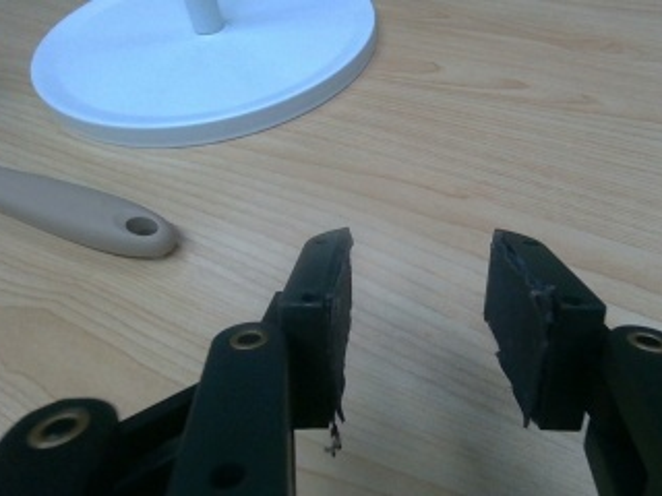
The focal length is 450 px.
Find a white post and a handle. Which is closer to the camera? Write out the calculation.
White post: pixel (209, 21), depth ~ 27.4 cm
Handle: pixel (75, 211), depth ~ 17.9 cm
Compare the depths: 17.9 < 27.4
Answer: handle
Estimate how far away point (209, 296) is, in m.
0.17
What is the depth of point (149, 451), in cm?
6.4
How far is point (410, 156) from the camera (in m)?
0.21
